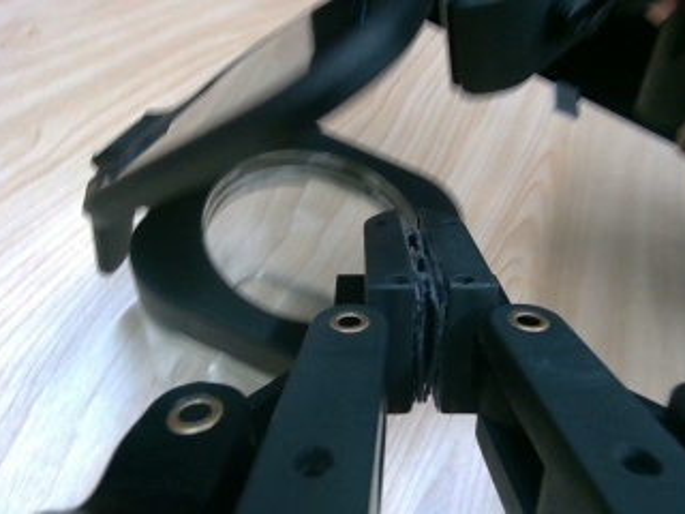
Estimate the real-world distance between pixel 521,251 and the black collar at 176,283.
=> 195 mm
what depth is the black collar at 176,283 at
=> 119 mm
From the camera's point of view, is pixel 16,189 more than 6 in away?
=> Yes
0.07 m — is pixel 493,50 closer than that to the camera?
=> No
